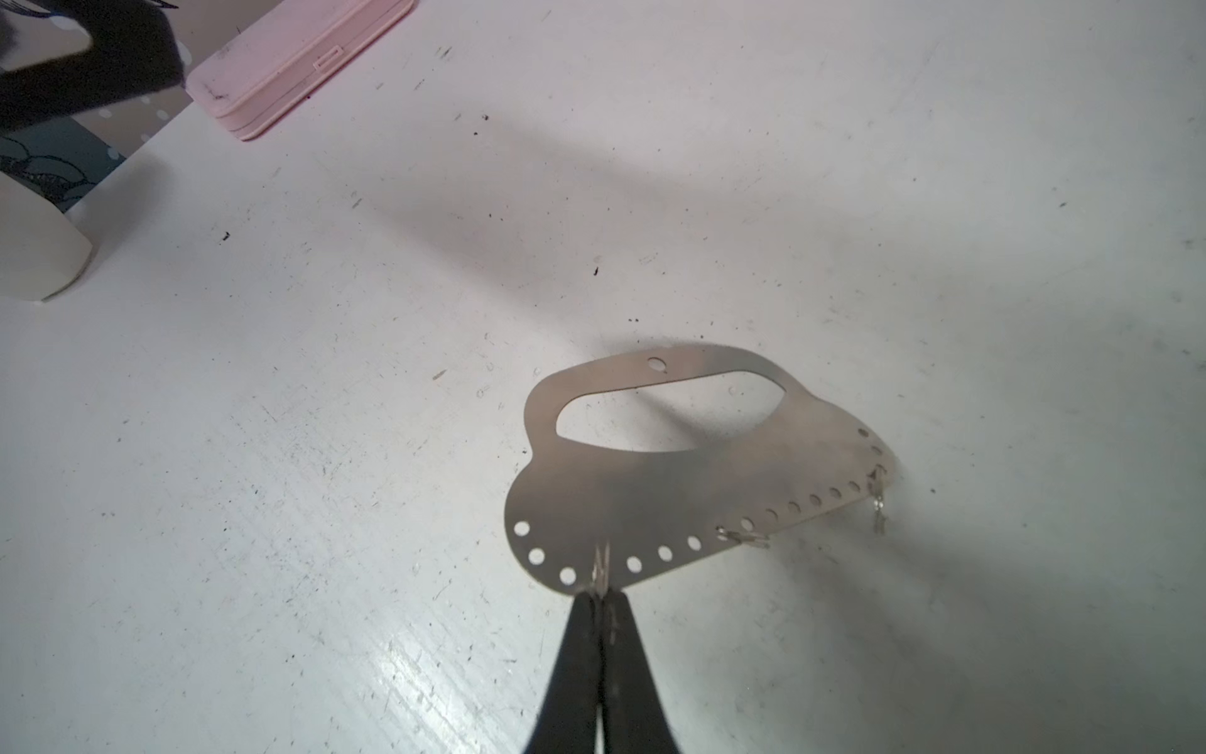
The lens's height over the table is 0.19 meters.
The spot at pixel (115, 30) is 0.16 meters above the table.
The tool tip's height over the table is 0.09 meters.
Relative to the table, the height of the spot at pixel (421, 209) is 0.00 meters.
